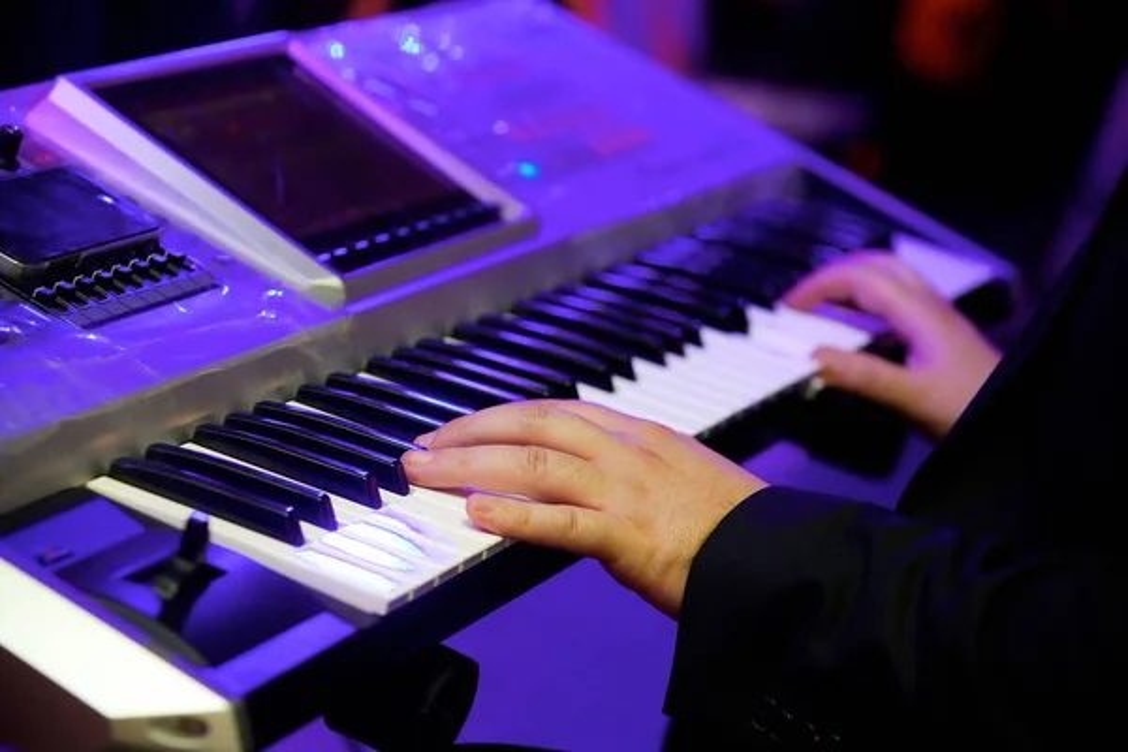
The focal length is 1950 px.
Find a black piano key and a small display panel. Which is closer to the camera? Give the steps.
Black piano key: at (211, 499), depth ≈ 77.9 cm
Small display panel: at (286, 149), depth ≈ 100.4 cm
Depths: 77.9 < 100.4
Closer: black piano key
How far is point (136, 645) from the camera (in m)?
0.69
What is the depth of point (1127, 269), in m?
0.84
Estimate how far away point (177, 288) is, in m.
0.88
